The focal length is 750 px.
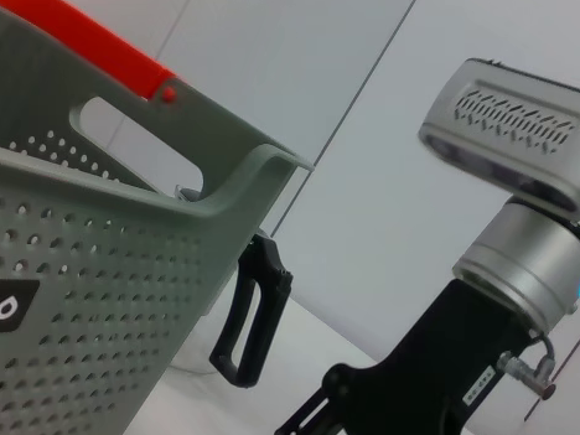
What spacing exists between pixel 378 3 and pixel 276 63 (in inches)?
7.01

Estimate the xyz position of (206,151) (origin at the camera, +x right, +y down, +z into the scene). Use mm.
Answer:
(-47, -37, 429)

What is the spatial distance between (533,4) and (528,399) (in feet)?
1.505

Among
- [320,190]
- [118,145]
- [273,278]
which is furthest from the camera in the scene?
[320,190]

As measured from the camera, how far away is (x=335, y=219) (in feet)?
3.200

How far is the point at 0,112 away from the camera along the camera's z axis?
1.595 feet

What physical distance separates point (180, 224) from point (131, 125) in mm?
373

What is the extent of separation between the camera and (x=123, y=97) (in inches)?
18.24

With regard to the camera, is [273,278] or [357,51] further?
[357,51]

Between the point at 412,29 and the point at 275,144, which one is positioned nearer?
the point at 275,144

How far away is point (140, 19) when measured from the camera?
59.3 centimetres

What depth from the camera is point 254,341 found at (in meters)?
0.544

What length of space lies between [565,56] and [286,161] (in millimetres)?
628

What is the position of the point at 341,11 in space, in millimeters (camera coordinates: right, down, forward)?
(55, -222, 822)

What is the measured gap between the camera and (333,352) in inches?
33.81

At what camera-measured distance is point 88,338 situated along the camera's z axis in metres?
0.307

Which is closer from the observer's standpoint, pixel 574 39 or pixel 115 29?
pixel 115 29

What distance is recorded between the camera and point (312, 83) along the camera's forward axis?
2.792 ft

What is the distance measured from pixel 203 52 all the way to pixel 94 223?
0.429m

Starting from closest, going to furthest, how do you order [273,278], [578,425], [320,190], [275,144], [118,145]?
[275,144]
[273,278]
[118,145]
[578,425]
[320,190]

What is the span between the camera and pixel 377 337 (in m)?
0.948

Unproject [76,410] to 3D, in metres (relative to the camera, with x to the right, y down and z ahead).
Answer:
(-0.093, 0.085, 0.331)

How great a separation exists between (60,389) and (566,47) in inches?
29.12
